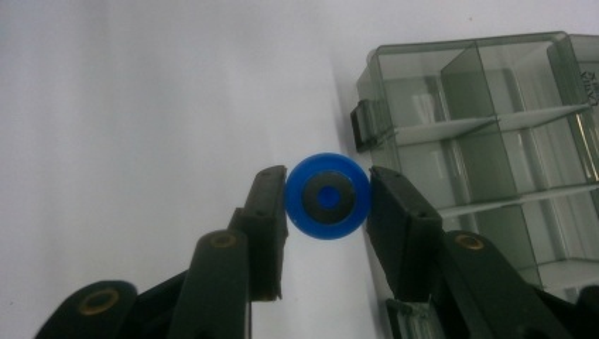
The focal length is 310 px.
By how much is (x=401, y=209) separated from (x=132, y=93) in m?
0.18

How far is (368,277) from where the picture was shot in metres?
0.19

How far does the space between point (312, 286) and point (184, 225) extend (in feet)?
0.28

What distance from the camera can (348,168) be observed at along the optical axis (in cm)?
8.5

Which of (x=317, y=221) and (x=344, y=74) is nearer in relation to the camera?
(x=317, y=221)

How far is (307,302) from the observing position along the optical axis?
0.18 meters

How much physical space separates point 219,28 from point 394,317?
209 millimetres

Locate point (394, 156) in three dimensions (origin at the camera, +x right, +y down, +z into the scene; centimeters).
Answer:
(5.1, -0.8, 16.2)

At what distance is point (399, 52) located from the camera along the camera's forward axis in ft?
0.59

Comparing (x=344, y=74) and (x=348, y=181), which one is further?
(x=344, y=74)

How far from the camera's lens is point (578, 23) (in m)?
0.24

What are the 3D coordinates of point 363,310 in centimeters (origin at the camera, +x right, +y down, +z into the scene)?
(4.0, 8.5, 18.5)

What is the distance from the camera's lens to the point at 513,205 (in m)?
0.17

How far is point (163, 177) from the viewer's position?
183mm

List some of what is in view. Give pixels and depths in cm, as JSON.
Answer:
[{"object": "small blue round disc", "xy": [327, 197], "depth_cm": 8.7}]

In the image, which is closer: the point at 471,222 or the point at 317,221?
the point at 317,221

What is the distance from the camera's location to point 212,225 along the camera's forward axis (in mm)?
181

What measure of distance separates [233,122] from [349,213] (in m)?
0.13
